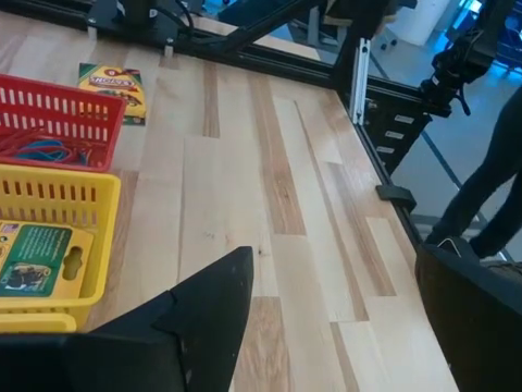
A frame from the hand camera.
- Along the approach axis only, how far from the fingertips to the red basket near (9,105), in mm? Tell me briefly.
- 242 mm.
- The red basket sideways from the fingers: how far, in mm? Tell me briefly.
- Around 294 mm to the left.
